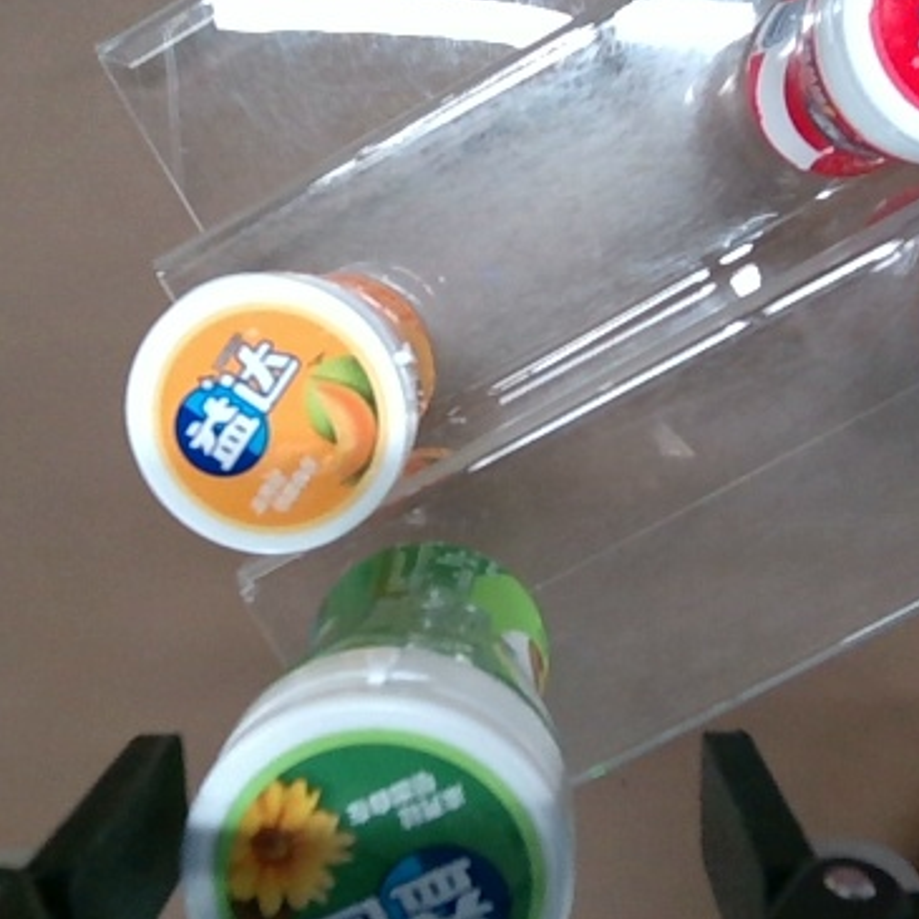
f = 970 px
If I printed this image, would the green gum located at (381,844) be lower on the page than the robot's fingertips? yes
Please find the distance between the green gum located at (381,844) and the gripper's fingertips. 2.5 cm
